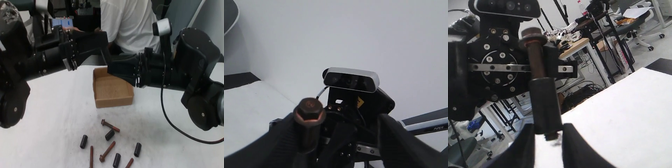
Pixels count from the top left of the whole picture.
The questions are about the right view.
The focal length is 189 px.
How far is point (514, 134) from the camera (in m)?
2.558
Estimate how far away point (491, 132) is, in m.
2.814
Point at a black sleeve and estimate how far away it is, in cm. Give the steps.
Position in the image: (545, 107)
Endpoints: (542, 78), (549, 133)
Size in pixels = sqrt((549 - 542)^2 + (133 - 78)^2) = 55 px
Real size ≈ 3.4 cm
Depth = focal length * real size / size in pixels = 189 * 3.4 / 55 = 11.7 cm
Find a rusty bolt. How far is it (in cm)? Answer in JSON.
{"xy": [533, 46], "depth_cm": 12.9}
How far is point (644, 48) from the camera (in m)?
2.716
